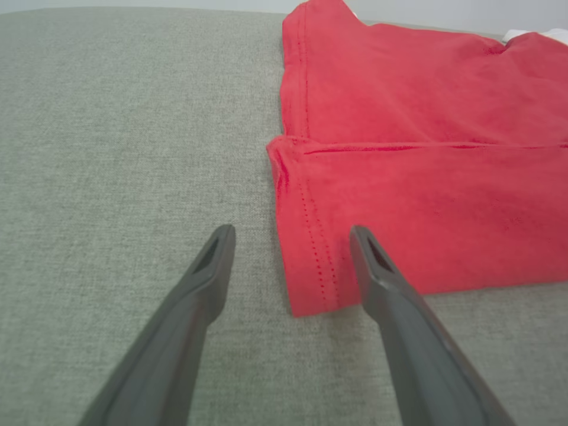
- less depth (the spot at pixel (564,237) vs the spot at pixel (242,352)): spot at pixel (242,352)
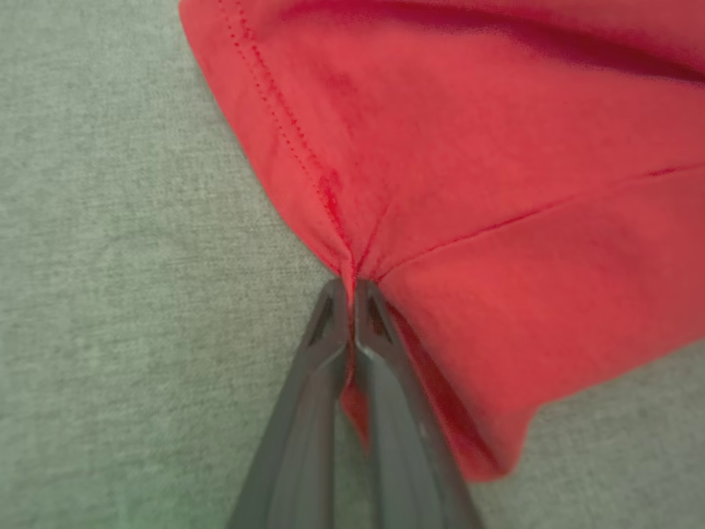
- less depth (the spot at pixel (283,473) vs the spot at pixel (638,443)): spot at pixel (283,473)
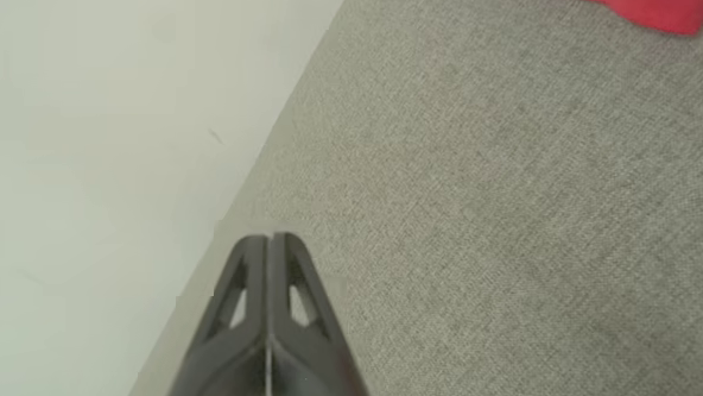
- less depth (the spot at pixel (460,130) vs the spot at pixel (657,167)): spot at pixel (657,167)
